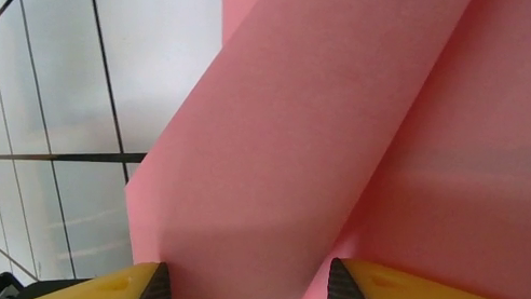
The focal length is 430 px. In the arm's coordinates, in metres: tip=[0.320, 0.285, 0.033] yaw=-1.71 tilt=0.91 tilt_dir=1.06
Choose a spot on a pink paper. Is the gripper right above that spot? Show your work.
Pink paper: pixel (248, 185)
Where the gripper would land: (249, 282)
Error right in the image ≈ 0.003 m
Error up in the image ≈ 0.024 m
Image right, in the arm's axes = (cos(yaw), sin(yaw)) = (cos(-1.71), sin(-1.71)) = (-0.139, -0.990)
Image up, in the arm's axes = (-sin(yaw), cos(yaw)) = (0.990, -0.139)
Move = error right * image right + error up * image up = 0.003 * (-0.139, -0.990) + 0.024 * (0.990, -0.139) = (0.023, -0.006) m
New position = tip + move = (0.320, 0.285) + (0.023, -0.006) = (0.343, 0.279) m
Length of the move = sqrt(0.023^2 + (-0.006)^2) = 0.024 m
Lined up (within 0.02 m)? 0.024 >= 0.02, so no
